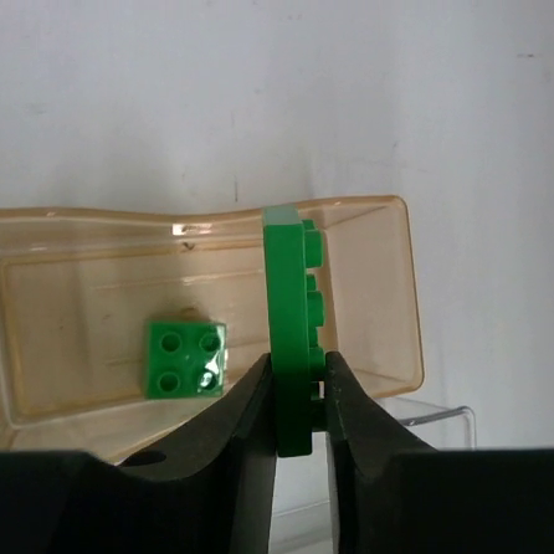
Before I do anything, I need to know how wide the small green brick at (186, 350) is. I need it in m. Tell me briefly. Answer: Probably around 0.031 m.
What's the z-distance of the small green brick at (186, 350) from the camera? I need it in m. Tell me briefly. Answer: About 0.205 m.
